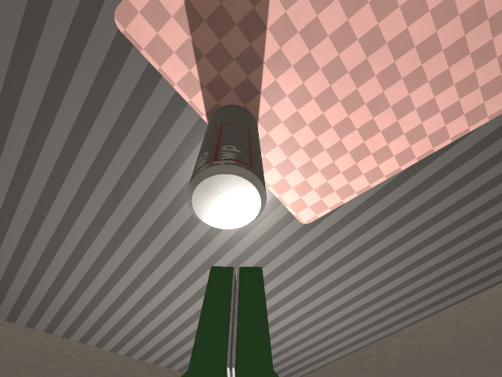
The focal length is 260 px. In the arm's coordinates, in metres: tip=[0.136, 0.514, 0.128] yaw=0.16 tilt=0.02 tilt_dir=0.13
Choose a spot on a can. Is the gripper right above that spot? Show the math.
Can: pixel (228, 171)
Spot straight below the gripper: (238, 196)
Gap right in the picture ≈ -0.006 m
Gap up in the picture ≈ 0.018 m
Picture right, in the arm's axes = (cos(yaw), sin(yaw)) = (cos(0.16), sin(0.16)) = (0.987, 0.159)
Picture up, in the arm's axes = (-sin(yaw), cos(yaw)) = (-0.159, 0.987)
Move = gap right · picture right + gap up · picture up = -0.006 · (0.987, 0.159) + 0.018 · (-0.159, 0.987) = (-0.009, 0.017) m
Target = tip + move = (0.136, 0.514) + (-0.009, 0.017) = (0.127, 0.531) m
Distance to move = √((-0.009)² + 0.017²) = 0.019 m
Lined up (within 0.02 m)? 0.019 < 0.02, so yes
